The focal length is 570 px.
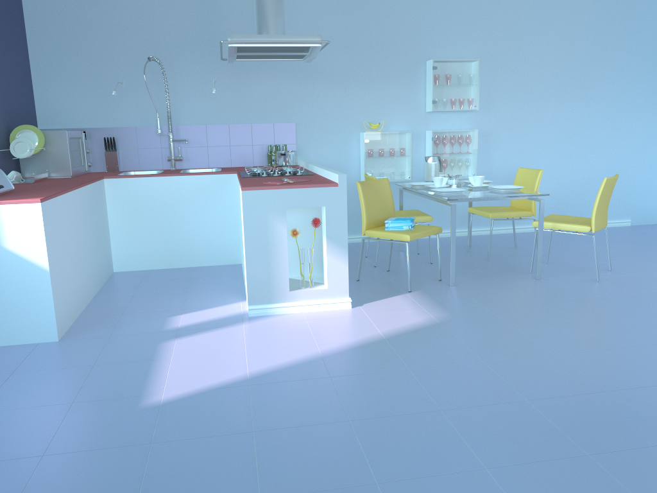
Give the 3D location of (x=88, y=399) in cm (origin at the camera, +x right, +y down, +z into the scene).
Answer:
(-98, 62, 232)

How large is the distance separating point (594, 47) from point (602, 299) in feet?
10.2

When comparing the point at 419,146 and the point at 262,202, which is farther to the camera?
the point at 419,146

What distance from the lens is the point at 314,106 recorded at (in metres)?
5.09

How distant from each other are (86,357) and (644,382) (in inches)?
98.8

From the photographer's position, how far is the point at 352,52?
506cm

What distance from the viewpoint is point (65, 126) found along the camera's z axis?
15.6 ft

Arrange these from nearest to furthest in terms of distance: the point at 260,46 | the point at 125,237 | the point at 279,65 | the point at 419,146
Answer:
the point at 260,46 → the point at 125,237 → the point at 279,65 → the point at 419,146

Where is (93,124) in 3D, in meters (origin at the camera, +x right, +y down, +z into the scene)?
(-1.98, -1.03, 4.80)

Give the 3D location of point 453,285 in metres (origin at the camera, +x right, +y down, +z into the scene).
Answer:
(0.85, 0.27, 3.84)

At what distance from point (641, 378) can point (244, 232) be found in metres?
2.07

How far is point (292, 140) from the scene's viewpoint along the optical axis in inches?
201

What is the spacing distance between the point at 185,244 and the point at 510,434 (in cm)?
318

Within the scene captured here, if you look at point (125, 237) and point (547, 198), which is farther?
point (547, 198)

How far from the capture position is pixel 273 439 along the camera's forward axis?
6.51ft

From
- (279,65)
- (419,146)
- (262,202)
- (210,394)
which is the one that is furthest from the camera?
(419,146)

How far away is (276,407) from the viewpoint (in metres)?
2.21

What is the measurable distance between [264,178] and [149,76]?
183 centimetres

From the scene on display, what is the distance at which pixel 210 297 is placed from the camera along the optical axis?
3718mm

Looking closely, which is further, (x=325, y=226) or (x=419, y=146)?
(x=419, y=146)

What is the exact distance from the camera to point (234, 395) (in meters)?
2.33

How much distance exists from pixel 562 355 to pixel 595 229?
151cm

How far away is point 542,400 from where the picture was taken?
222cm
